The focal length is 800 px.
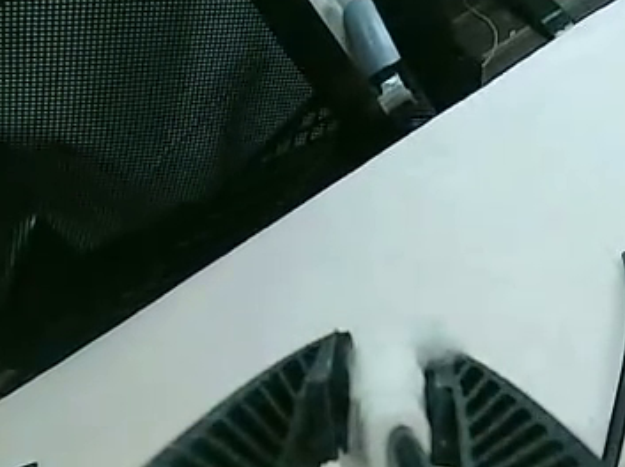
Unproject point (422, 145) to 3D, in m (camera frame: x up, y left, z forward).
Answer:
(0.045, -0.056, 0.405)

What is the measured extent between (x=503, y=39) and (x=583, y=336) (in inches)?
34.00

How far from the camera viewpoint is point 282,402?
0.118 m

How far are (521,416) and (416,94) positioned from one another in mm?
531

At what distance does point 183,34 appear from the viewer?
51.1 centimetres

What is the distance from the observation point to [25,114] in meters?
0.523

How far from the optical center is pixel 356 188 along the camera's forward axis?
0.414 meters

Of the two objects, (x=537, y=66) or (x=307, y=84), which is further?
(x=307, y=84)

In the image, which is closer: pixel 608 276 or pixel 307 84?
pixel 608 276

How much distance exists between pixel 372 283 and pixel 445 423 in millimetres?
245

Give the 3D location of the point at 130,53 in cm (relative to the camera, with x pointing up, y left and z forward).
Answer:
(11.0, 11.1, 51.2)

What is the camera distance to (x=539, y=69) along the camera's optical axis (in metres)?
0.389

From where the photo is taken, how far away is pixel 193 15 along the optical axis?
1.653 ft

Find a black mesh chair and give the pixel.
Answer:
(105,96)

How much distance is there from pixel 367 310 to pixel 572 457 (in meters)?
0.255

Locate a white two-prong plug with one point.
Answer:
(399,384)

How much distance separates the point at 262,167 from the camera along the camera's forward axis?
1.999 ft

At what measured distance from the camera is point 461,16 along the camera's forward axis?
3.842ft

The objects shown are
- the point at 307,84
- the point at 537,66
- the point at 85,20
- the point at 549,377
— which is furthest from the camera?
the point at 307,84
